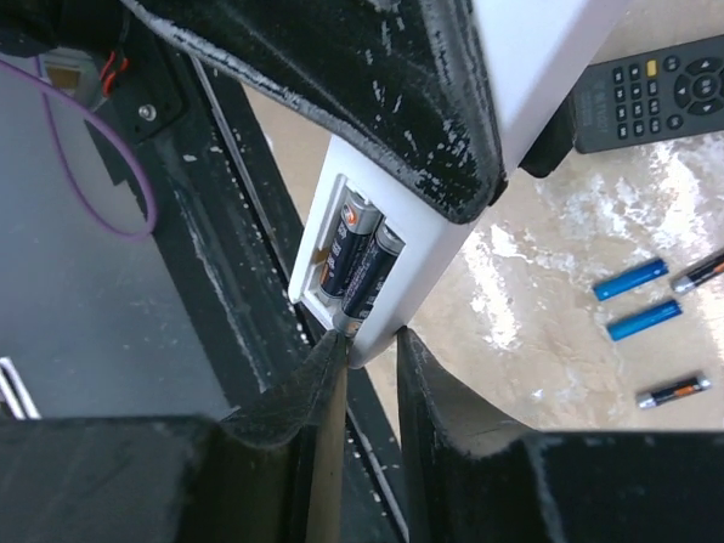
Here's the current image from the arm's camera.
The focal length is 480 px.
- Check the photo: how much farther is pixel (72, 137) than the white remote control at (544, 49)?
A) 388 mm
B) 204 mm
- A
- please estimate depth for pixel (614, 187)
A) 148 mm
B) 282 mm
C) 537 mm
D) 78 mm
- B
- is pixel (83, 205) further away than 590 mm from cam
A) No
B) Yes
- A
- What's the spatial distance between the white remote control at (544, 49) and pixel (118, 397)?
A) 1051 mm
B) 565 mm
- B
